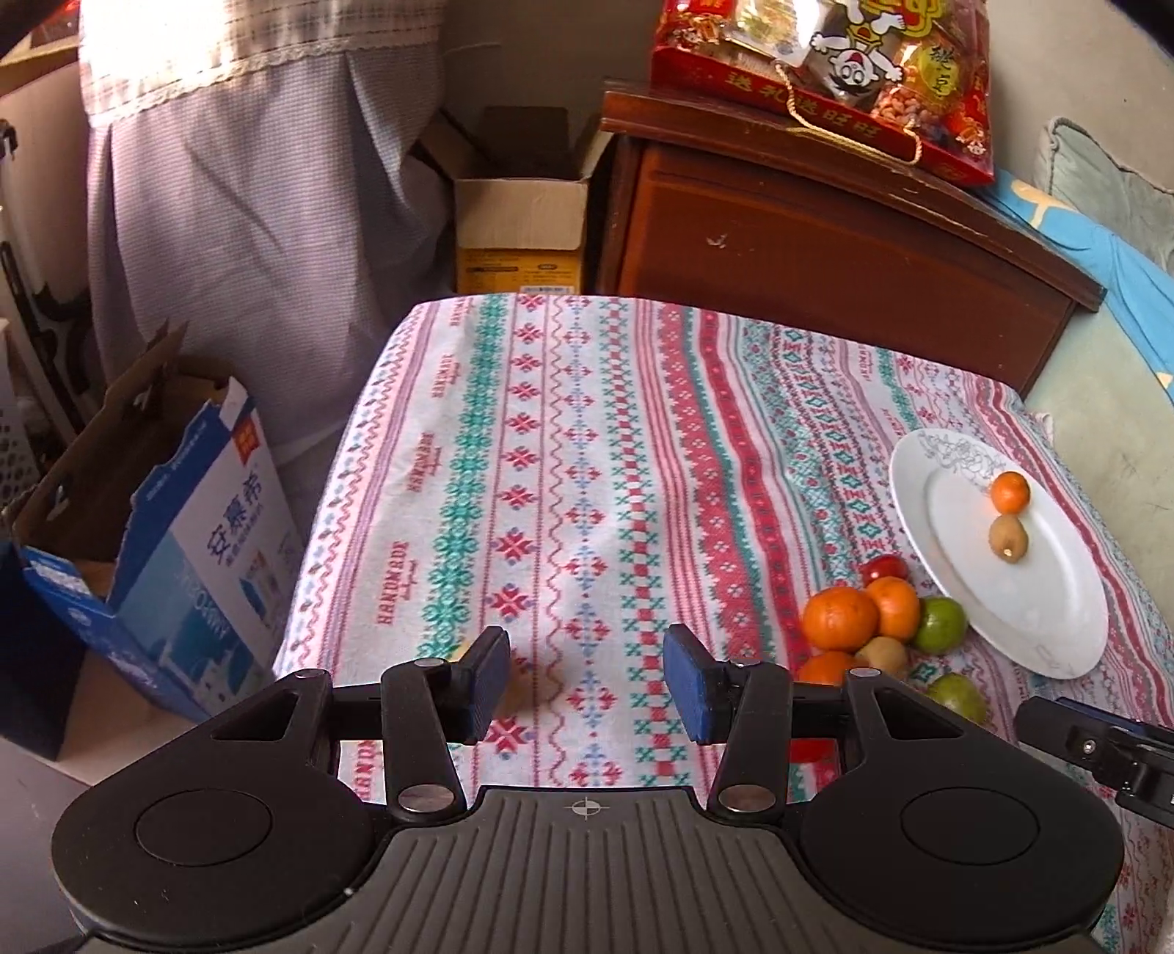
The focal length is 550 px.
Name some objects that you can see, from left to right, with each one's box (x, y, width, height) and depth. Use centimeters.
- blue white cardboard box: [10, 329, 292, 392], 31.3 cm
- brown cardboard box: [421, 107, 189, 187], 44.5 cm
- wooden cabinet: [596, 85, 508, 308], 33.8 cm
- orange fruit: [794, 651, 67, 36], 19.3 cm
- orange fruit: [801, 586, 78, 67], 20.9 cm
- brown fruit: [856, 636, 52, 44], 20.3 cm
- red fruit: [861, 554, 48, 33], 24.4 cm
- orange fruit: [865, 578, 56, 65], 21.5 cm
- white plate: [890, 429, 218, 251], 25.1 cm
- green fruit: [913, 597, 55, 58], 21.5 cm
- green fruit: [925, 674, 64, 51], 19.2 cm
- brown fruit: [988, 514, 41, 50], 26.4 cm
- orange fruit: [989, 471, 42, 44], 29.3 cm

